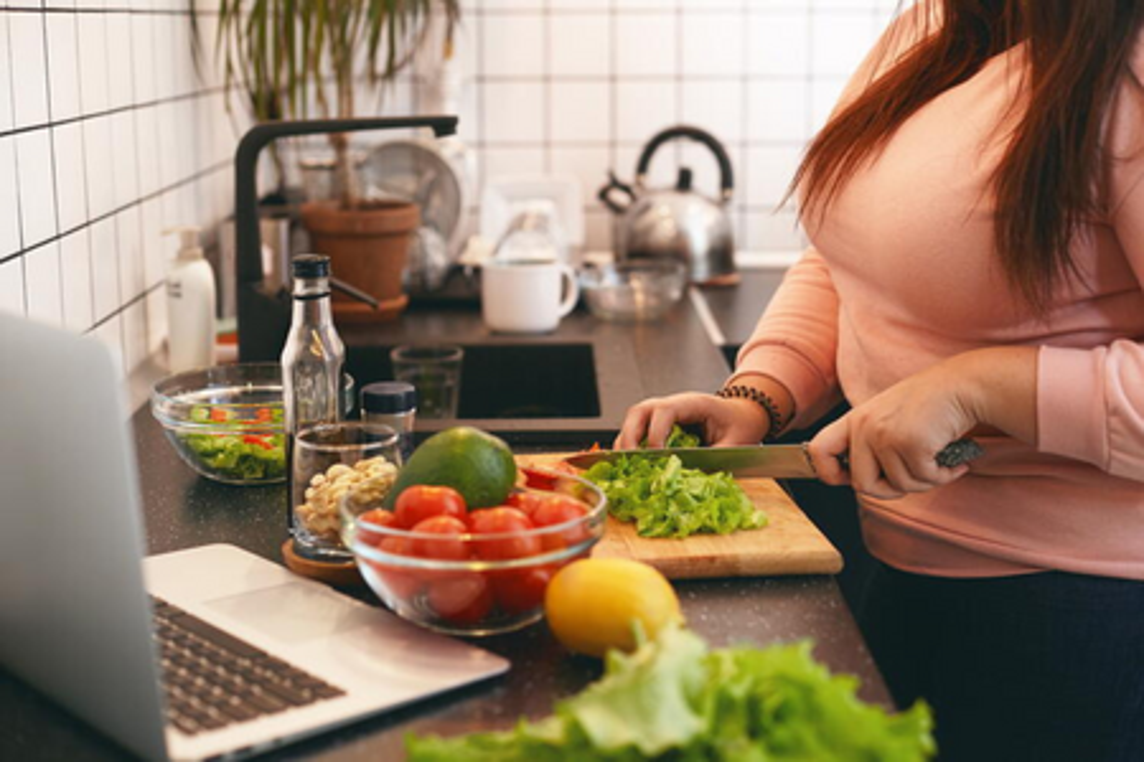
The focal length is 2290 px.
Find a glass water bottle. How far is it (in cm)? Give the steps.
Pixel: (311, 397)
Edges: (308, 557), (311, 255)
Apparent size = sqrt((311 - 308)^2 + (557 - 255)^2) = 302 px
Real size ≈ 23.7 cm
Distance from the camera = focal length * real size / apparent size = 2290 * 23.7 / 302 = 179.7 cm
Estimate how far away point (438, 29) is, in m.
3.338
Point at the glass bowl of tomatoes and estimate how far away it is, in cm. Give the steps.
Pixel: (474, 552)
Edges: (362, 572), (603, 527)
Apparent size = sqrt((603 - 362)^2 + (572 - 527)^2) = 245 px
Real size ≈ 16.5 cm
Distance from the camera = focal length * real size / apparent size = 2290 * 16.5 / 245 = 154.2 cm
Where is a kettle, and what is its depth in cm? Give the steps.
Pixel: (677, 214)
Edges: (639, 161), (725, 283)
Apparent size = sqrt((725 - 639)^2 + (283 - 161)^2) = 149 px
Real size ≈ 20.0 cm
Distance from the camera = focal length * real size / apparent size = 2290 * 20.0 / 149 = 307.4 cm
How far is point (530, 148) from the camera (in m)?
3.442
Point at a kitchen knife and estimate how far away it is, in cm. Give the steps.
Pixel: (756, 461)
Edges: (568, 461), (980, 450)
Apparent size = sqrt((980 - 568)^2 + (461 - 450)^2) = 412 px
Real size ≈ 32.9 cm
Distance from the camera = focal length * real size / apparent size = 2290 * 32.9 / 412 = 182.9 cm
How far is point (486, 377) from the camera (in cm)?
264.4
